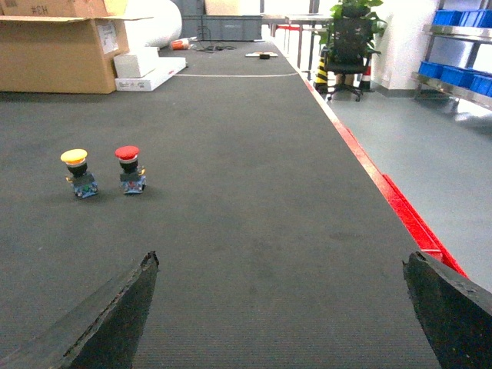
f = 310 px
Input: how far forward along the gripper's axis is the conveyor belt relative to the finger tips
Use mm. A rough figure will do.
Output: Estimated 261 mm.
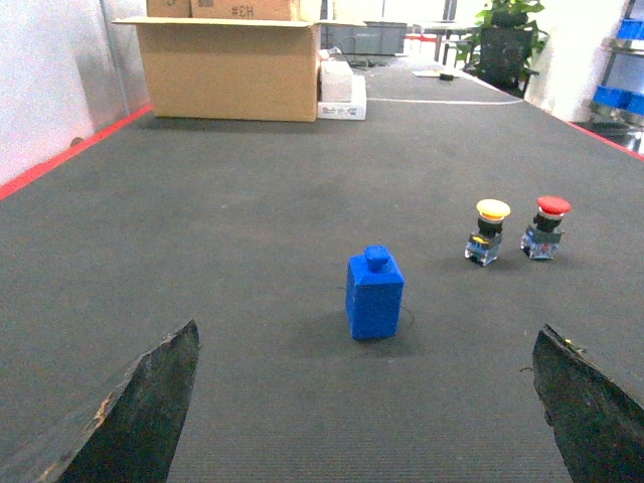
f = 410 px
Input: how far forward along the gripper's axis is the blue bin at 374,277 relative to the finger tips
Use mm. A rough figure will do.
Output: Estimated 240 mm.
